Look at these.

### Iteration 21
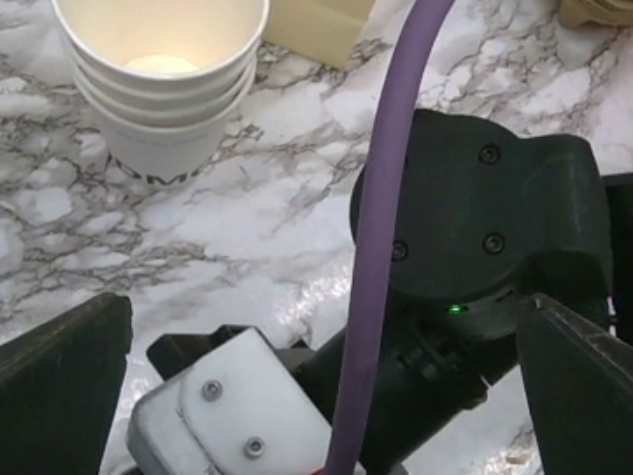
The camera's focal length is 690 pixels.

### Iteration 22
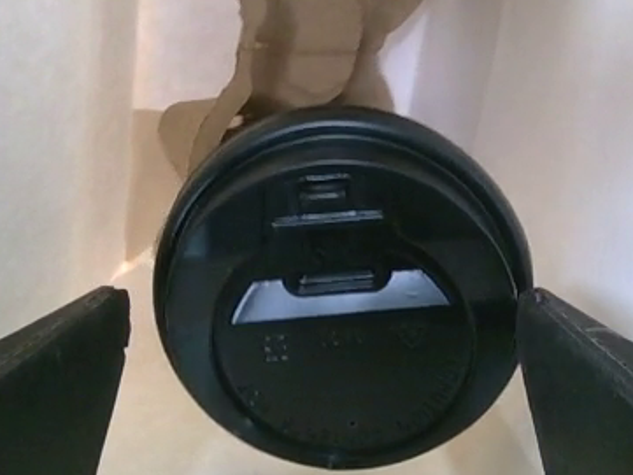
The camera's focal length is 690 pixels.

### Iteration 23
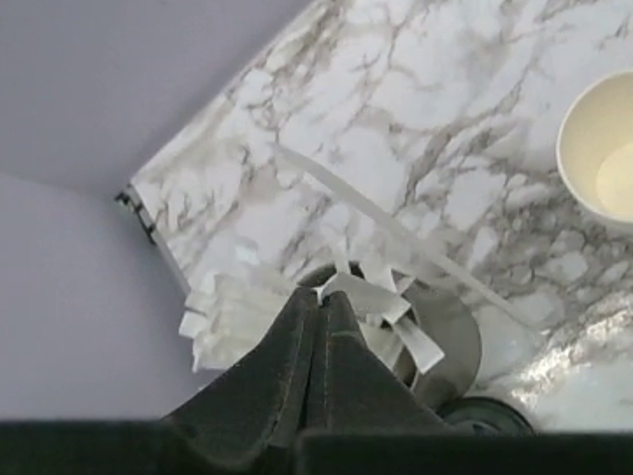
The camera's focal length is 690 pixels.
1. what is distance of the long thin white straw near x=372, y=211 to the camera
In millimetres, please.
roughly 597mm
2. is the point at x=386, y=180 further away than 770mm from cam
nope
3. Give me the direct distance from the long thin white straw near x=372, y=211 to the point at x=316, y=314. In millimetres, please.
roughly 473mm
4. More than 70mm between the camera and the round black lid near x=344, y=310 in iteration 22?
yep
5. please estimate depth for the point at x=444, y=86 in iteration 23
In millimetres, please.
roughly 594mm
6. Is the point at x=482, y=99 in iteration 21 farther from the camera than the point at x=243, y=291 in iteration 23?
yep
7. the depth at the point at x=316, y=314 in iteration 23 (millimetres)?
roughly 128mm
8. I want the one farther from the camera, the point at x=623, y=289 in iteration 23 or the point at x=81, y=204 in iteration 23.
the point at x=81, y=204 in iteration 23
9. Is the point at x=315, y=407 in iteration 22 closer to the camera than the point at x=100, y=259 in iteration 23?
yep
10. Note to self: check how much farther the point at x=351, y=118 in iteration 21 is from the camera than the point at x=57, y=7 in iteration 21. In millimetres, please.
roughly 200mm
